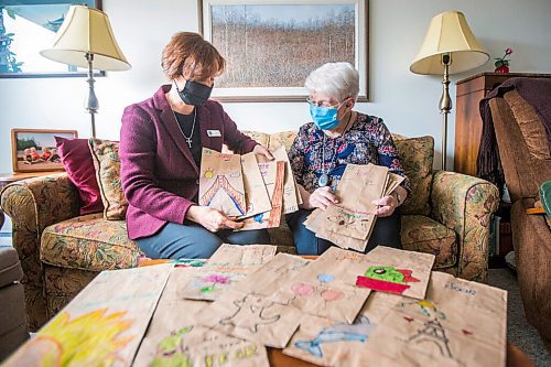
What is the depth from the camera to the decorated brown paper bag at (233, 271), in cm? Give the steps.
Edge pixels: (184, 299), (259, 244)
Actual size across the line of sight ≈ 20.2 cm
Apparent size = √((259 - 184)² + (299 - 244)²) = 93 px
Focal length ≈ 370 px
Distance = focal length × actual size / apparent size = 370 × 20.2 / 93 = 80.4 cm
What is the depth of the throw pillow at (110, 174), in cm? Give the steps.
Edge pixels: (103, 139), (114, 220)
Actual size across the line of sight ≈ 32.7 cm
Apparent size = √((114 - 103)² + (220 - 139)²) = 82 px
Distance = focal length × actual size / apparent size = 370 × 32.7 / 82 = 147.5 cm
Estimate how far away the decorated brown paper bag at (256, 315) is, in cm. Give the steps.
Edge pixels: (207, 305), (295, 331)
Actual size across the line of sight ≈ 14.7 cm
Apparent size = √((295 - 207)² + (331 - 305)²) = 92 px
Distance = focal length × actual size / apparent size = 370 × 14.7 / 92 = 59.1 cm
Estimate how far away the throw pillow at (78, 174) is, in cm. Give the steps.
Edge pixels: (71, 138), (89, 213)
Actual size across the line of sight ≈ 32.4 cm
Apparent size = √((89 - 71)² + (213 - 138)²) = 77 px
Distance = focal length × actual size / apparent size = 370 × 32.4 / 77 = 155.7 cm
